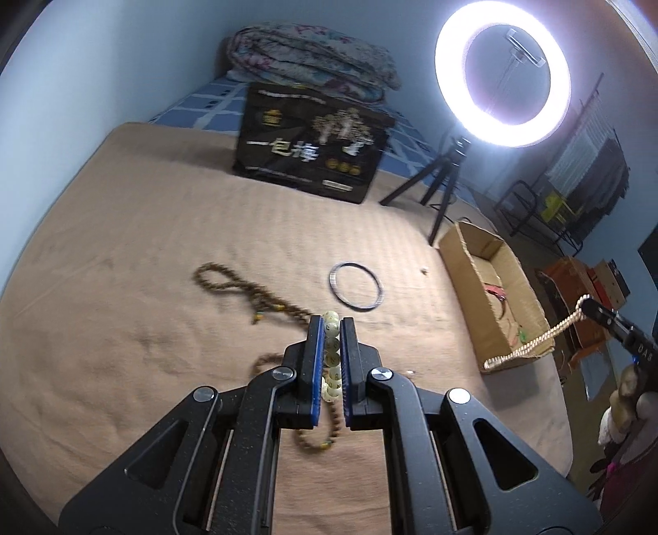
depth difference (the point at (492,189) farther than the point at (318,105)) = 160.4cm.
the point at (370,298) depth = 31.4cm.
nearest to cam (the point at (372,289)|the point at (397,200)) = The point at (372,289).
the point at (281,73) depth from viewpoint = 81.7cm.
